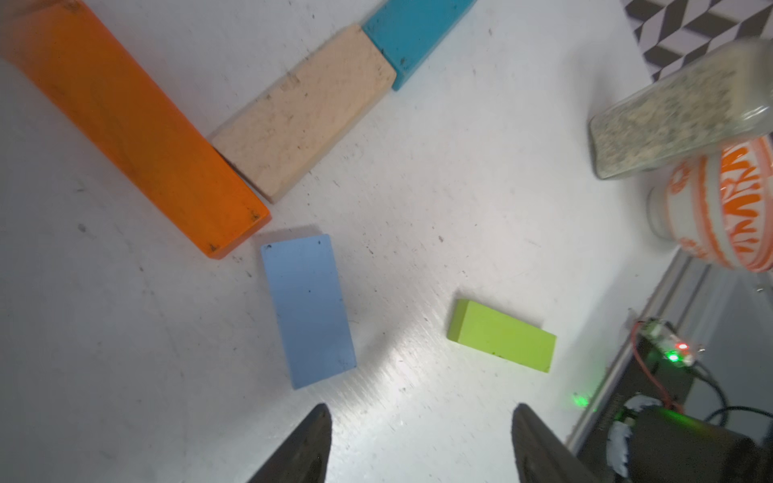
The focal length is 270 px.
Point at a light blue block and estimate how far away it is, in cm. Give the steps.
Position in the image: (308, 312)
Edge pixels: (275, 313), (342, 298)
Size in pixels = √((342 - 275)² + (313 - 298)²) = 69 px
True size ≈ 2.9 cm
Distance = focal length · true size / size in pixels = 270 · 2.9 / 69 = 11.3 cm
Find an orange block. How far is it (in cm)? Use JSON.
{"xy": [134, 125], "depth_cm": 9.4}
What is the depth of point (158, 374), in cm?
10.5
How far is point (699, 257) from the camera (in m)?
0.22
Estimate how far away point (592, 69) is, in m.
0.22
